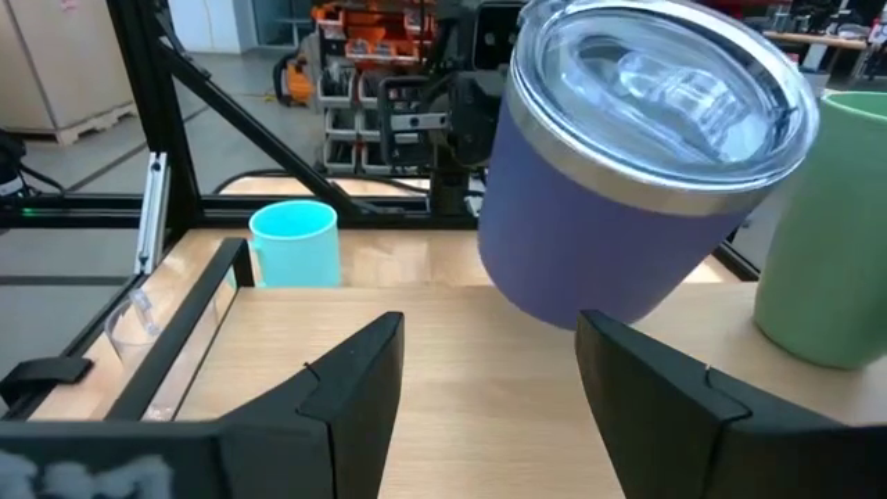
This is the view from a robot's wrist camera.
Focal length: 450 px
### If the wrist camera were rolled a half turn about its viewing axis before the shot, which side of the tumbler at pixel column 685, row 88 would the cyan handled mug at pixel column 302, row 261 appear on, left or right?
right

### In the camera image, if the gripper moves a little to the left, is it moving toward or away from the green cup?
away from

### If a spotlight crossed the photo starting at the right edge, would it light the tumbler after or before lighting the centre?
before

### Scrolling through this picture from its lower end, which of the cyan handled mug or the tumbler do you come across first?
the cyan handled mug

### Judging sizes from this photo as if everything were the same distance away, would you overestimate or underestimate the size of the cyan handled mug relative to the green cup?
underestimate

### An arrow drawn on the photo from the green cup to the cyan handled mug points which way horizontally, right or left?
left

